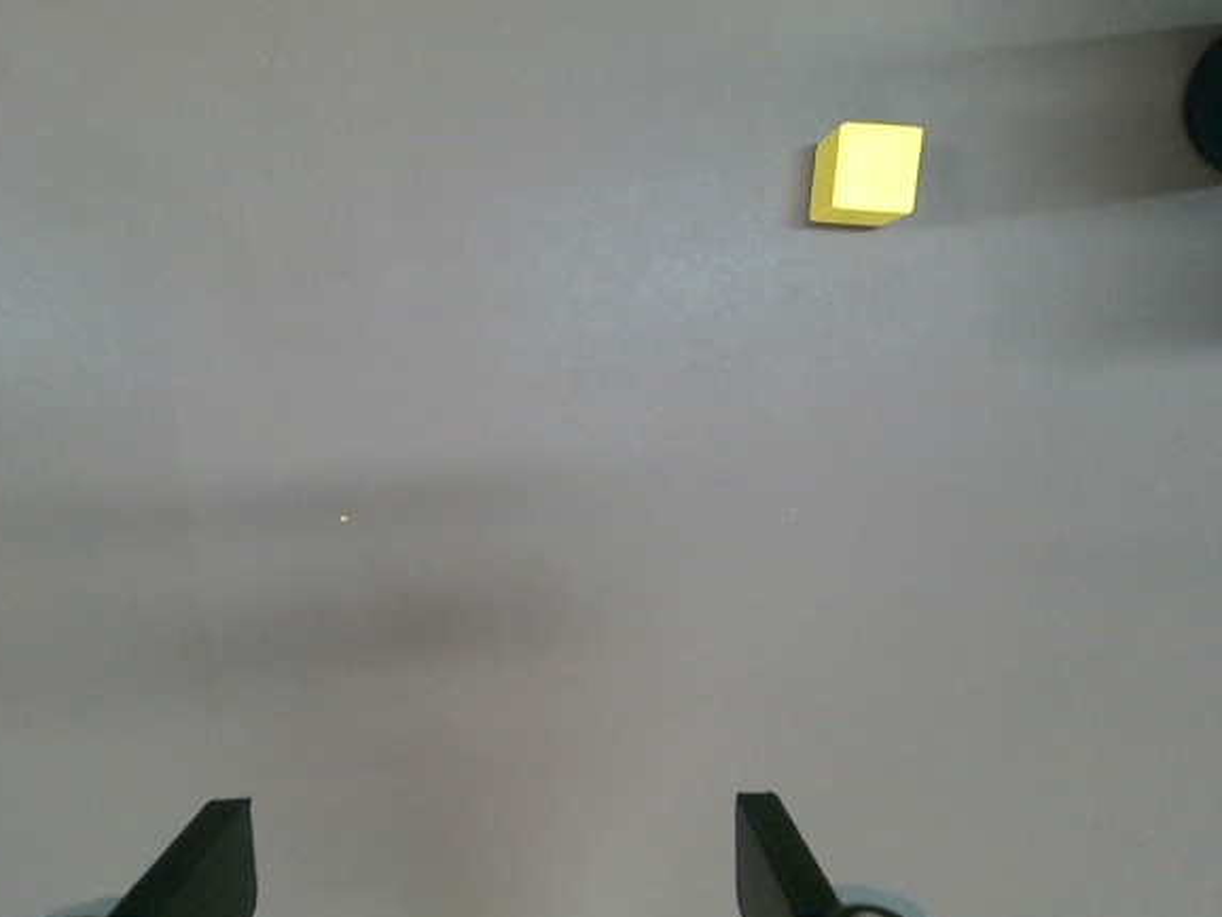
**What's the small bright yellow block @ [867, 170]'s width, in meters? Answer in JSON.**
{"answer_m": 0.060}

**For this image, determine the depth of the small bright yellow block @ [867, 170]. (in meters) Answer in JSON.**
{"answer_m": 0.486}

